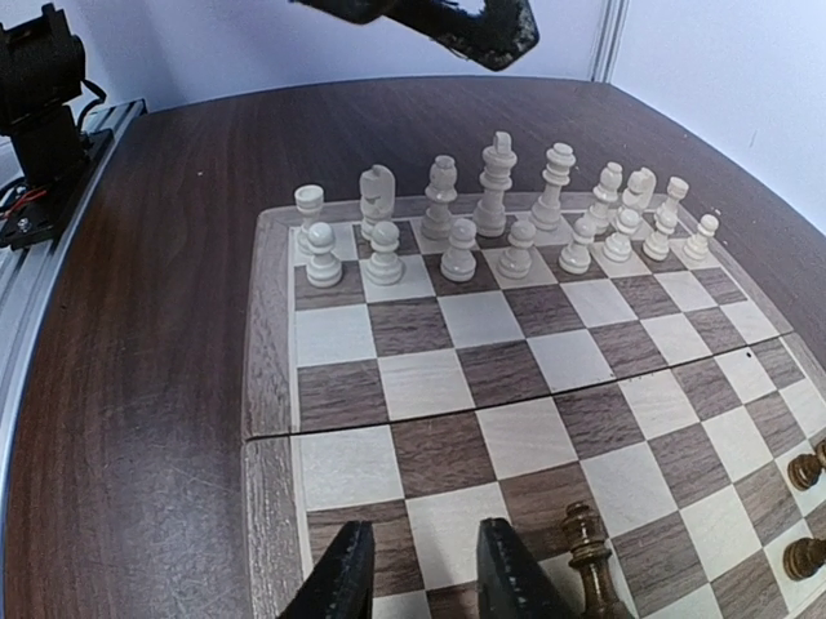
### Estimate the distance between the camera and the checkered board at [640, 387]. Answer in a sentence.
The checkered board at [640, 387] is at a depth of 16.1 cm.

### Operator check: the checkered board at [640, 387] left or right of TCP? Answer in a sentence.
From the hand's current position, the checkered board at [640, 387] is to the right.

